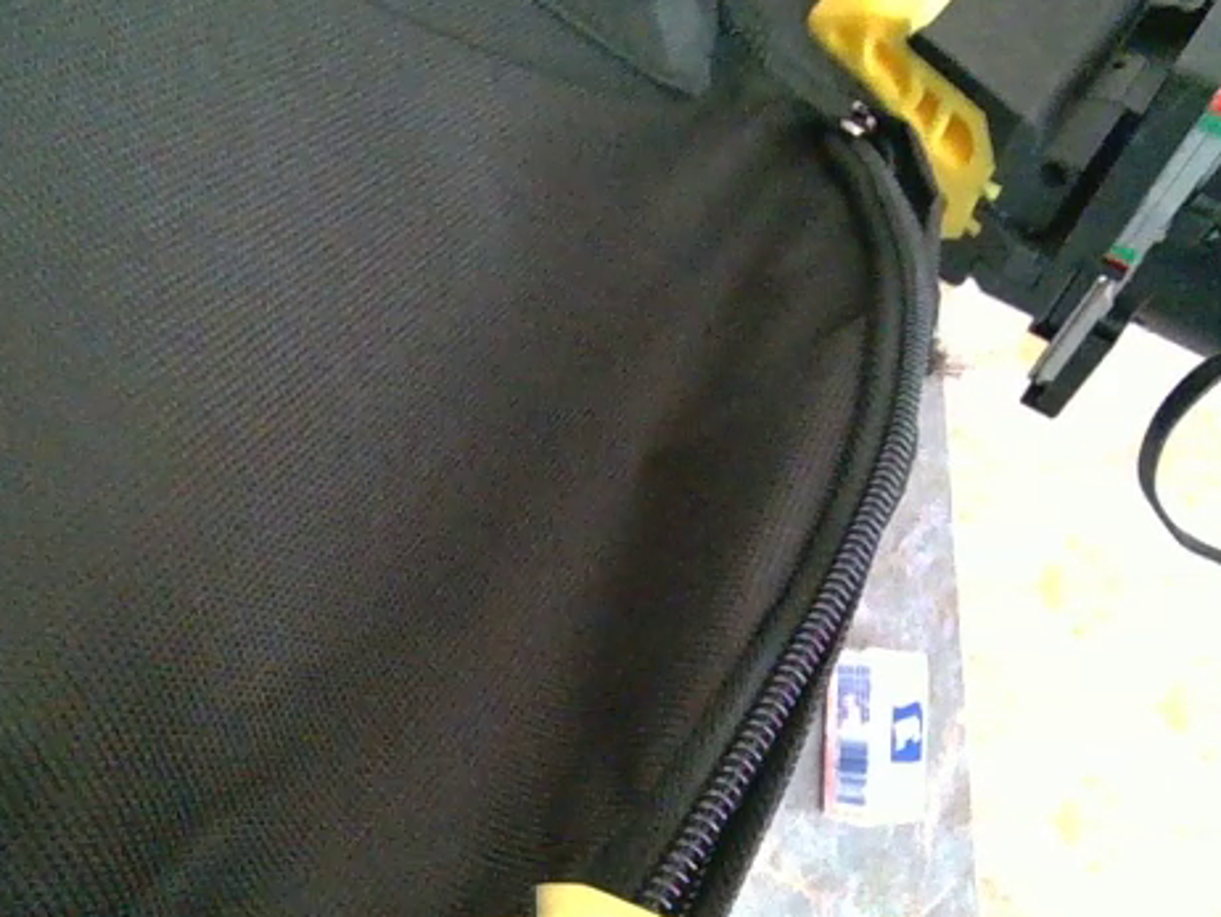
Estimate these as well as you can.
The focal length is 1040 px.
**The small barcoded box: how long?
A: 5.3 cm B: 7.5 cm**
B

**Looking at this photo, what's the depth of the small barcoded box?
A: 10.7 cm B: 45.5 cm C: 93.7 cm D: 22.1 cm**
B

